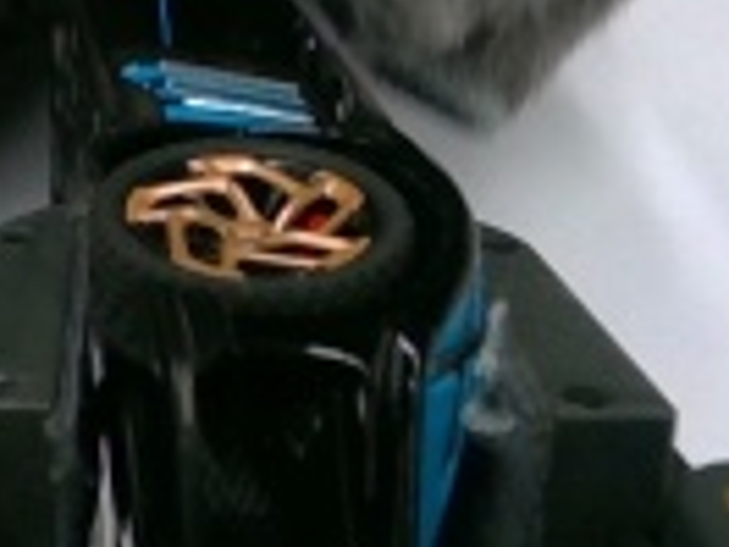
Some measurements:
* **pixel (334, 527) depth estimate:** 0.074 m
* **estimated depth of pixel (295, 522):** 0.074 m
* **camera-to-pixel (659, 168) distance:** 0.226 m
* **viewer distance to pixel (720, 488):** 0.075 m
* **measured depth of pixel (300, 135):** 0.088 m
* **pixel (428, 384) depth from viewpoint:** 0.076 m
* **pixel (118, 323) range from camera:** 0.073 m
* **pixel (334, 527)–pixel (428, 384) distance:** 0.010 m
